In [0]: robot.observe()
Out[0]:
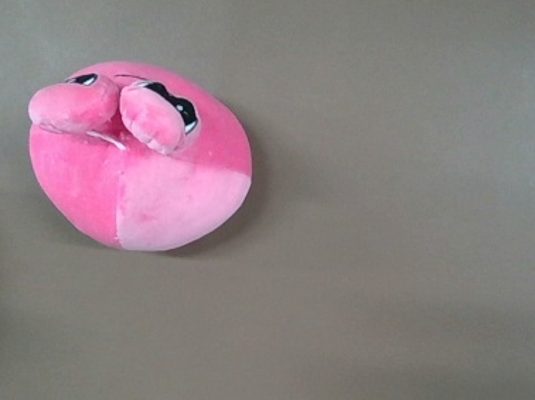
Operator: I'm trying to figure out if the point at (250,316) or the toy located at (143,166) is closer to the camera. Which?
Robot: The toy located at (143,166).
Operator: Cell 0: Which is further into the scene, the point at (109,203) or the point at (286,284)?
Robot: The point at (286,284).
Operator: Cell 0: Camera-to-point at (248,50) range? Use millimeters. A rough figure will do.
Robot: About 542mm.
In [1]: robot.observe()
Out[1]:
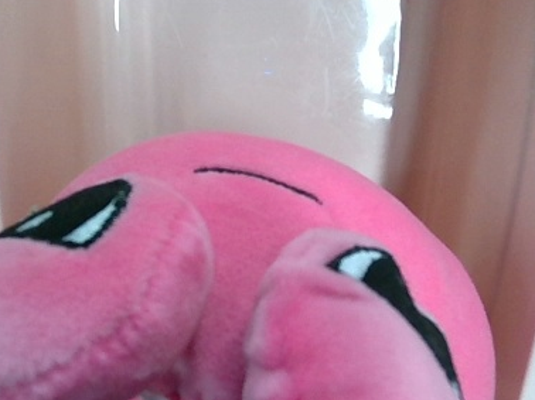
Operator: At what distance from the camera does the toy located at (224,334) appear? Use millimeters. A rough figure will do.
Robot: About 116mm.
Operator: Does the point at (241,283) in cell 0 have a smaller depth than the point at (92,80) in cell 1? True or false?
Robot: False.
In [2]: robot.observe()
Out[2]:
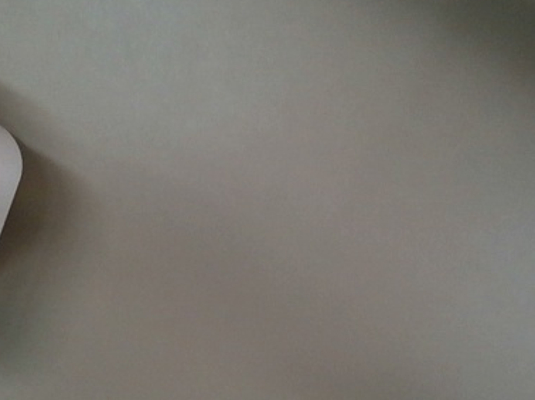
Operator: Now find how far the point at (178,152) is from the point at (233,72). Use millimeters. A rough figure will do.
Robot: About 98mm.
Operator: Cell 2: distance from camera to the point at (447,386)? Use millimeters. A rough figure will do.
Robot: About 562mm.
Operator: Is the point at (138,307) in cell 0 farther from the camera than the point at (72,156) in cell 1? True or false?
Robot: True.
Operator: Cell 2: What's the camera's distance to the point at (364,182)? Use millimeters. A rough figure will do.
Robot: About 569mm.
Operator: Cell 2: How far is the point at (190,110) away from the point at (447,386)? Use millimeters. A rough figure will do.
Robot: About 396mm.
